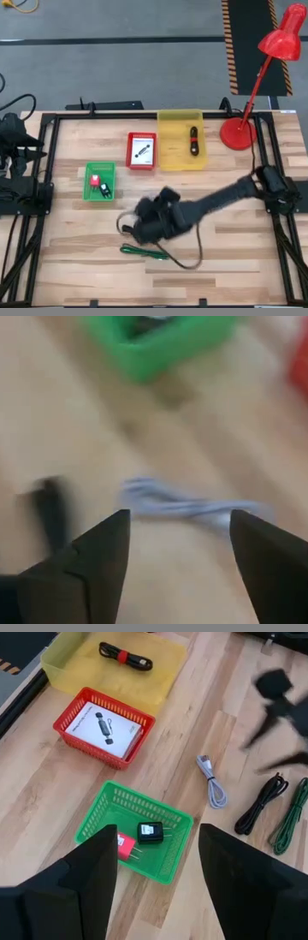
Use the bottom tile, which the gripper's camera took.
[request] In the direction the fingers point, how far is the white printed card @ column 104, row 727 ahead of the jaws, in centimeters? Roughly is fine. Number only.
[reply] 42
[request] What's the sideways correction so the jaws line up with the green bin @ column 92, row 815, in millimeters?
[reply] 79 to the left
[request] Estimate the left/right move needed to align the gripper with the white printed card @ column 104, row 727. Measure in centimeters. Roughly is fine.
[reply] 7 to the left
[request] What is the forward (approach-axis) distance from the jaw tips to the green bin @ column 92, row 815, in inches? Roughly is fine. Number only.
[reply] 12
